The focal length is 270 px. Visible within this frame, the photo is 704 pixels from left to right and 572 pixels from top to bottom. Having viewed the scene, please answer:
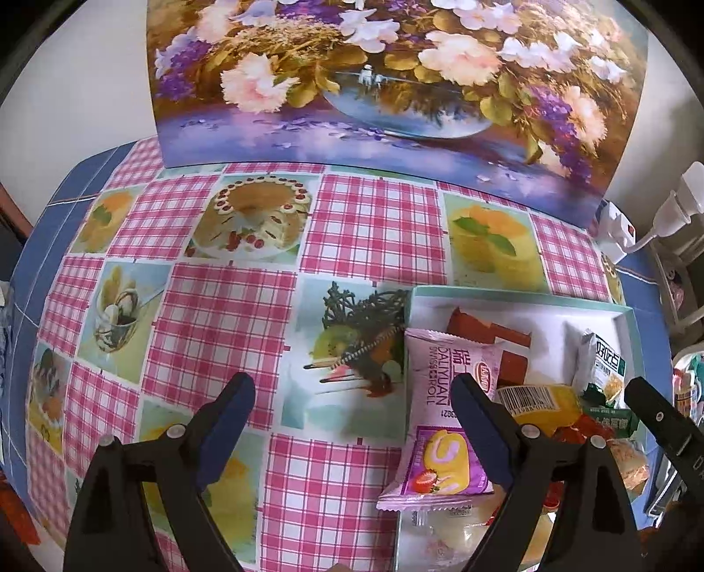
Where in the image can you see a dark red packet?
(489,339)

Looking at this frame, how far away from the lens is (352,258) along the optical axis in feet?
0.73

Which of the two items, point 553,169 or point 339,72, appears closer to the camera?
point 339,72

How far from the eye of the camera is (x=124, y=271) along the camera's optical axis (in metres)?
0.21

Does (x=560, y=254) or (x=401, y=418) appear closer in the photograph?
(x=401, y=418)

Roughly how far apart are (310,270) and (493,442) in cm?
18.0

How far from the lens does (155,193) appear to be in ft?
0.83

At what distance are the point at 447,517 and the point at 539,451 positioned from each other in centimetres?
10.3

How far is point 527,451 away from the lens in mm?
57

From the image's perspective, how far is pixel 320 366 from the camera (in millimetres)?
187

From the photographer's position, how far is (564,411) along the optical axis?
12.9cm

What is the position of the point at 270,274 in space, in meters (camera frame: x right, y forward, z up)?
(-0.066, 0.213, 0.023)

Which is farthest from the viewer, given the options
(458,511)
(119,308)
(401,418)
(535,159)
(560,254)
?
(560,254)

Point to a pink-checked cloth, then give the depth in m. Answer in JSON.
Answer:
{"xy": [370, 229], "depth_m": 0.235}

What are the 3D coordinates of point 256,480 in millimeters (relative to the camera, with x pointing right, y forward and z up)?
(-66, 150, -124)

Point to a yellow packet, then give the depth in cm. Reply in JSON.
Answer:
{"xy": [541, 398], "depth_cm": 13.9}

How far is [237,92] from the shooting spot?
0.20 meters

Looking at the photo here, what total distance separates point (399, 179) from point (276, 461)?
28.5 cm

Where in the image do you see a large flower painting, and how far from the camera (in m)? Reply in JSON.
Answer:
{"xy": [379, 75], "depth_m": 0.185}

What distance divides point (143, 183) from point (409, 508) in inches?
17.69

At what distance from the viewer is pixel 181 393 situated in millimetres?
171

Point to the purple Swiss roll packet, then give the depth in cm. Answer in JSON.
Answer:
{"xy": [440, 418], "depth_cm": 11.9}
